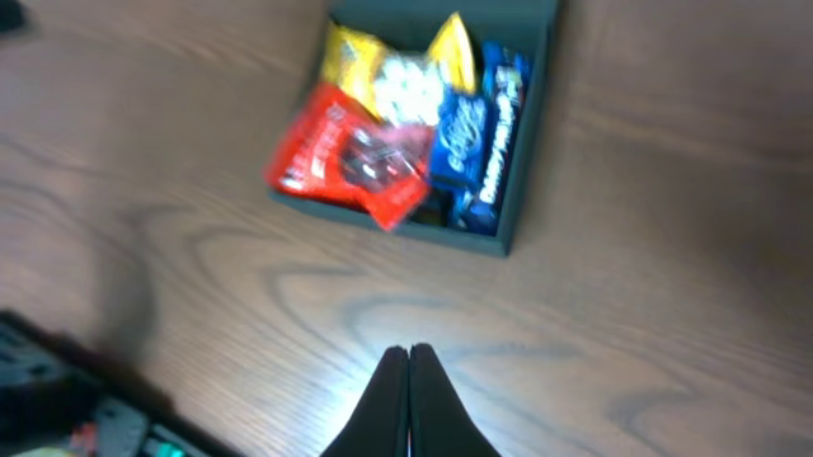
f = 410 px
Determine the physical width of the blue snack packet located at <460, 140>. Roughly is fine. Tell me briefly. It's about 4 centimeters across.
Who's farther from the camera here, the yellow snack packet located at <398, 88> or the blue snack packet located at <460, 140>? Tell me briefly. That's the yellow snack packet.
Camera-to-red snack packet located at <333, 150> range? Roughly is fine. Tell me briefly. It's roughly 34 centimeters from the lens.
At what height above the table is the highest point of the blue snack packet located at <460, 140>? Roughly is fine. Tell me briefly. Its top is 9 centimeters up.
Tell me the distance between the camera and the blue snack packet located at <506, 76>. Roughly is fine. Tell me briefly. 32 centimeters.
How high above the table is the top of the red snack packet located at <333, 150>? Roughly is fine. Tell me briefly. It reaches 8 centimeters.
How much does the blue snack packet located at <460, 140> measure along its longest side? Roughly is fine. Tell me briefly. Estimated 8 centimeters.
